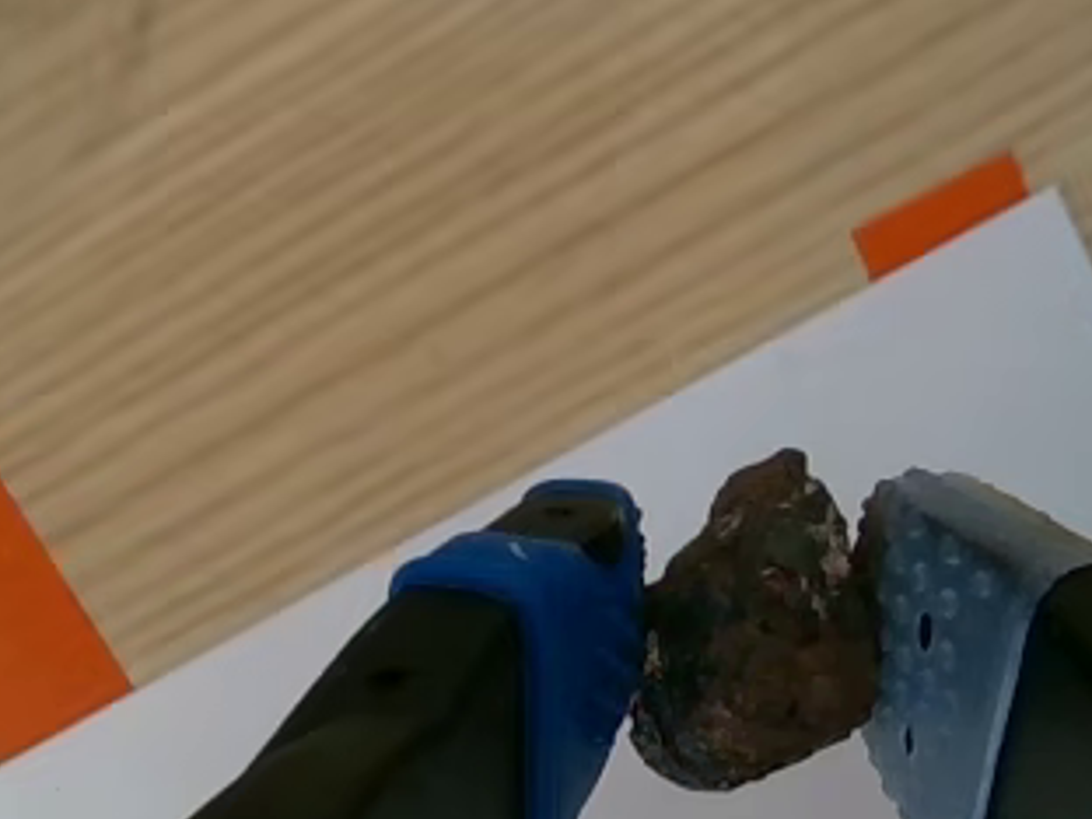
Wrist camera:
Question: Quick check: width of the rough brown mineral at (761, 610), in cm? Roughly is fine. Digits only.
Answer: 2

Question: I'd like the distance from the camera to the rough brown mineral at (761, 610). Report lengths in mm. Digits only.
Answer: 136

